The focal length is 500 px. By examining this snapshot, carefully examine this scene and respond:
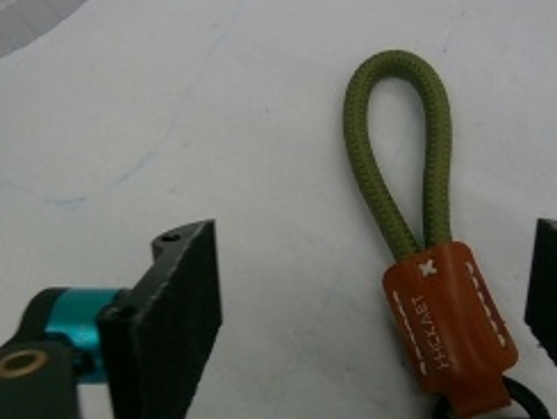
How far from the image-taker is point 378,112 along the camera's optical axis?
0.497 feet

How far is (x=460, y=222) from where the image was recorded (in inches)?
5.27

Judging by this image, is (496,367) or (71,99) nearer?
(496,367)

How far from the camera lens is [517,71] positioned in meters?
0.146

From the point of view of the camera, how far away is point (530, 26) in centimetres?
15.0

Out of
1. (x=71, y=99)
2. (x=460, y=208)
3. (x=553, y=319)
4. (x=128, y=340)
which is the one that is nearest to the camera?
(x=128, y=340)

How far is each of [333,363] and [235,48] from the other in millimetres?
108

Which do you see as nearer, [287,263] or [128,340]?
[128,340]

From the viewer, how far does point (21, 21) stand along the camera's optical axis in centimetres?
18.8

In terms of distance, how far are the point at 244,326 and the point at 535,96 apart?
0.355 feet

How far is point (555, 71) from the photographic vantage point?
14.3 centimetres

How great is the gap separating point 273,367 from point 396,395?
3.3cm

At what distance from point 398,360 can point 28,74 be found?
0.163 m

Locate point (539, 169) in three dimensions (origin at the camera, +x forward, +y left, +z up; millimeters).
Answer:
(134, -74, 11)

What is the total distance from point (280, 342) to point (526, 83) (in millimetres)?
105

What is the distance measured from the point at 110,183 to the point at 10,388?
0.111 m

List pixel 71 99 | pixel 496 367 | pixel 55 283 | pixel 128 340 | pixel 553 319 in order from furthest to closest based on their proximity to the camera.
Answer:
pixel 71 99 > pixel 55 283 > pixel 496 367 > pixel 553 319 > pixel 128 340

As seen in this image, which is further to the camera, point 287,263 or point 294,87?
point 294,87

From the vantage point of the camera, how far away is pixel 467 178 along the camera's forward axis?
13.8 centimetres

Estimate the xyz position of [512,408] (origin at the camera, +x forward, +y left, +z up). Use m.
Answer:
(0.114, -0.057, -0.049)

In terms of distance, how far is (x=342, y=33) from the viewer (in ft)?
0.540

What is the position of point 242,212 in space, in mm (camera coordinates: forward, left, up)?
(150, 10, -1)

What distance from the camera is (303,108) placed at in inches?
6.22
